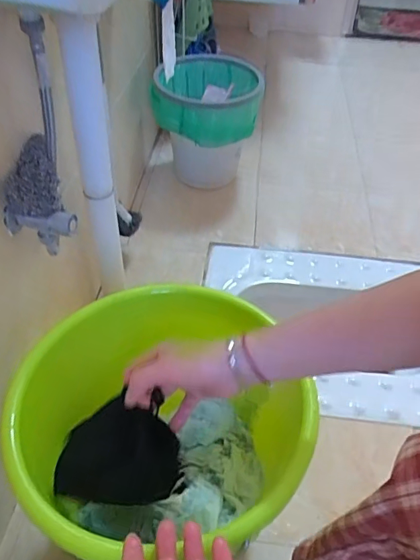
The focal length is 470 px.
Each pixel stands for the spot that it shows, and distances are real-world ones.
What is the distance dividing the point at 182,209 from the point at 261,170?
254mm

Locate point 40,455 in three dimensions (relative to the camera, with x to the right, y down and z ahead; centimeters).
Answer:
(-19.2, 19.8, 54.5)

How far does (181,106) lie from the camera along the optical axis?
3.330ft

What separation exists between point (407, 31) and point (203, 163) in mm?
1514

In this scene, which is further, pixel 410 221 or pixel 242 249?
pixel 410 221

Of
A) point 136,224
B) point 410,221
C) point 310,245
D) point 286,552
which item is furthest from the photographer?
point 410,221

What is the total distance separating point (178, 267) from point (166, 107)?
0.35 meters

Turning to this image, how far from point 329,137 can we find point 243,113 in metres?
0.53

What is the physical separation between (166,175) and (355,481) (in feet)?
2.71

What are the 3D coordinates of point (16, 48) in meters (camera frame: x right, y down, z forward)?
(-0.225, -0.270, 0.544)

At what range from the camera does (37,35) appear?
47.2cm

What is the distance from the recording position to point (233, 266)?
107.8 centimetres

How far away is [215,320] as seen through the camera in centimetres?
60.8

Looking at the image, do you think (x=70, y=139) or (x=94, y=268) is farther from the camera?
(x=94, y=268)

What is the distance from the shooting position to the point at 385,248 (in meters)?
1.15

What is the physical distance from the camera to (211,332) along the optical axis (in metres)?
0.61

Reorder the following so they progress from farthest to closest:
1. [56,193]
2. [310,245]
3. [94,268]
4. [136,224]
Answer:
[310,245]
[136,224]
[94,268]
[56,193]

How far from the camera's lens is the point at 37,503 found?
0.41 meters

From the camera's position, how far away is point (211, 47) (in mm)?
1420

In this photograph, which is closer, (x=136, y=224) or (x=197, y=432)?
(x=197, y=432)

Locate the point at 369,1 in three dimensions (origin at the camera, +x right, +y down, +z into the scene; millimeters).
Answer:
(760, -1328, 2171)

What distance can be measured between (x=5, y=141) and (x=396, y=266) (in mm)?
858

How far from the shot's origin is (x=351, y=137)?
1432 mm
